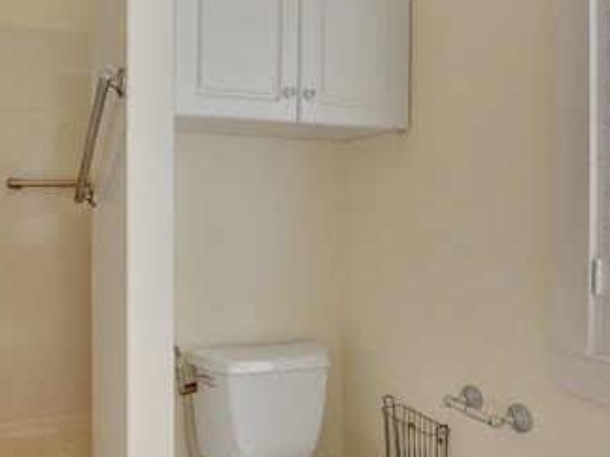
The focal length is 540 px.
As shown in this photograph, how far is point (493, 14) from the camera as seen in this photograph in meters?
1.53

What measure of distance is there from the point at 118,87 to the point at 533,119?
1.03 m

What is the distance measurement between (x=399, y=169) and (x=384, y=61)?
1.13 ft

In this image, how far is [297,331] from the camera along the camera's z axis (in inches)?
78.7

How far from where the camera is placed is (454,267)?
1660 millimetres

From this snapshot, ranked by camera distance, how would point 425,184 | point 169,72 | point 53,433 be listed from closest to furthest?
point 169,72 → point 425,184 → point 53,433

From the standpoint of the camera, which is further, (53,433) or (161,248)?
(53,433)

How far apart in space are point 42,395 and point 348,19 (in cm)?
218

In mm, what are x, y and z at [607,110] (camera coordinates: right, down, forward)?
(618, -254, 1296)

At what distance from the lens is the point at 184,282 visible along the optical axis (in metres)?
1.80

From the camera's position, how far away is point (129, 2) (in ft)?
4.23

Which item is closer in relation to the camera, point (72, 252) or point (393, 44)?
point (393, 44)

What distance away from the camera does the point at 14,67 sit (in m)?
2.35

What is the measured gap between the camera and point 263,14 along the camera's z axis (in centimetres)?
155

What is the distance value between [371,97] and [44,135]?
1.63 metres

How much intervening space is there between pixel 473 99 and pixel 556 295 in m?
0.55

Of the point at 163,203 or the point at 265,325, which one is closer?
the point at 163,203

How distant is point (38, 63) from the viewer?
241 centimetres

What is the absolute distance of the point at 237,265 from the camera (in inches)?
74.5

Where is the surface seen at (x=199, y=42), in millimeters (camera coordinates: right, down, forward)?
(-300, -522, 1467)

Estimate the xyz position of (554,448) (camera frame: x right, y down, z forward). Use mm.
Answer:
(557, 510, 1435)

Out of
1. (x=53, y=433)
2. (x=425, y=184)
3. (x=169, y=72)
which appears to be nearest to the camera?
(x=169, y=72)

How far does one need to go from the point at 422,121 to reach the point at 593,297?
2.26 feet
